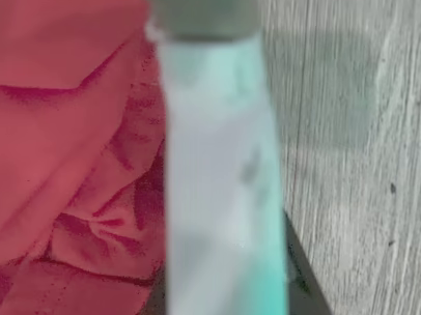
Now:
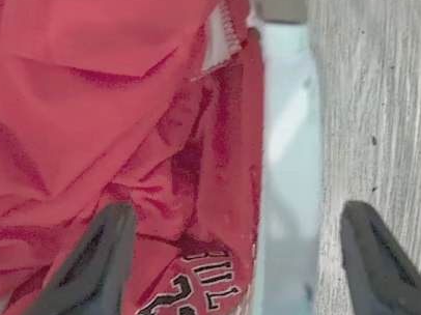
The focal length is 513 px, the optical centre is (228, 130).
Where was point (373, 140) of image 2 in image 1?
[392, 187]
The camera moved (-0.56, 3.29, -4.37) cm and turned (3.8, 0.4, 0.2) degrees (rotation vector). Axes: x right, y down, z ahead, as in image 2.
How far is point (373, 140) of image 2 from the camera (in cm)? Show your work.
In image 1: (392, 187)
Lens distortion: small
Without the rotation = (392, 187) rotated by (-3.8, -0.4, -0.2) degrees = (390, 221)
Shift in y = 221 - 140 = 81 px
Pixels from centre = 221 - 130 = 91 px
Depth = (focal length * move down - pixels from centre * move ahead) / shift = (513 * 3.29 - 91 * (-4.37)) / 81 = (1687.77 - (-397.67)) / 81 = 2085.44 / 81 = 25.7 cm
